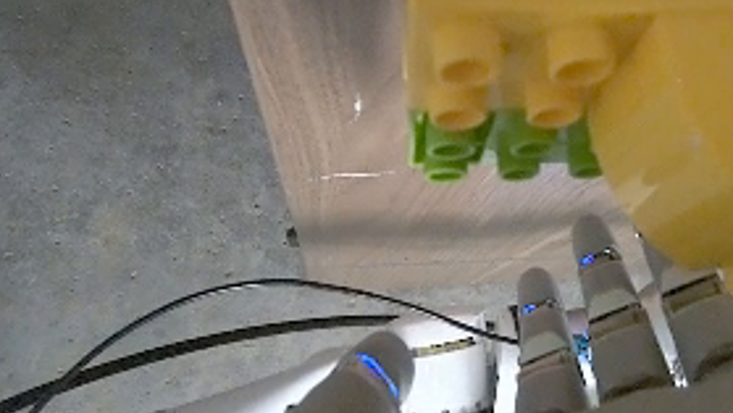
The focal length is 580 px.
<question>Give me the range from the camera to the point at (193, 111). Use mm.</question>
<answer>911 mm or so.</answer>
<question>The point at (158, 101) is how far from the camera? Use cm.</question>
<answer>Close to 91.3 cm.</answer>
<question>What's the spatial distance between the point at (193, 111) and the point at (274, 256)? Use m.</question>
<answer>About 0.219 m apart.</answer>
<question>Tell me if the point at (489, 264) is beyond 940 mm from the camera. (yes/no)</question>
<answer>No.</answer>
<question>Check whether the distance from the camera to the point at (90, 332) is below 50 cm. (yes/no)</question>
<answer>No.</answer>
